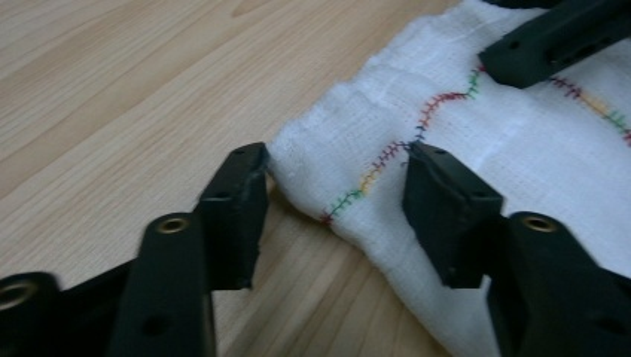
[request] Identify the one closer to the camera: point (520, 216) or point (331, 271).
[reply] point (520, 216)
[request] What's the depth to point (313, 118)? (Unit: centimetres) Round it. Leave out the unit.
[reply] 10
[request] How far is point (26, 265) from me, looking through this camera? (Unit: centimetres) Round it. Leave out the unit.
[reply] 10
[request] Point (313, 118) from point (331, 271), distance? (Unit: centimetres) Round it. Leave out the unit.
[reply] 5
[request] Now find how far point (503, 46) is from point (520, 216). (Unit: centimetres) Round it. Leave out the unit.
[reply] 7
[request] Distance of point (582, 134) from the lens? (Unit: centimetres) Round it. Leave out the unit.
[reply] 11
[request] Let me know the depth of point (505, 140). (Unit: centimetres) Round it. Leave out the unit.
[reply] 10
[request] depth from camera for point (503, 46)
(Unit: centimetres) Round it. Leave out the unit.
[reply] 10
